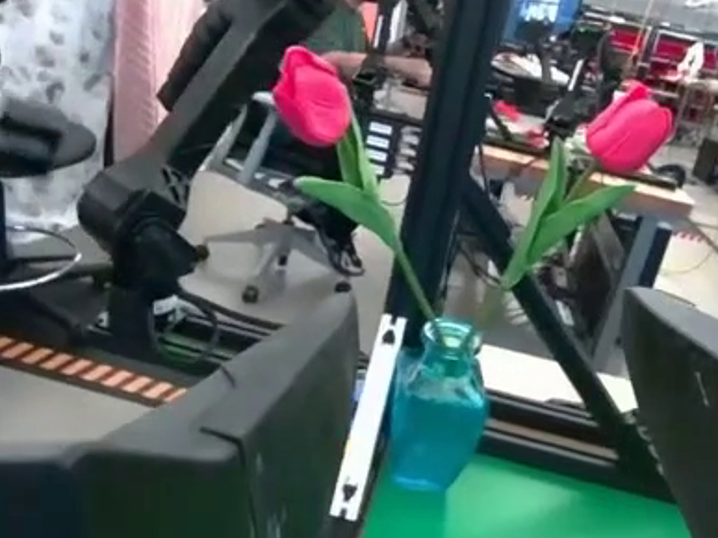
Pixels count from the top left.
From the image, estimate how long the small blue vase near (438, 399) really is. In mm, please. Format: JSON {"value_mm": 133}
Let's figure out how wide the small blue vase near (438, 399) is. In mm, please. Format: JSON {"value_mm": 70}
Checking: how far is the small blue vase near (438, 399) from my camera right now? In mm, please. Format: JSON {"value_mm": 438}
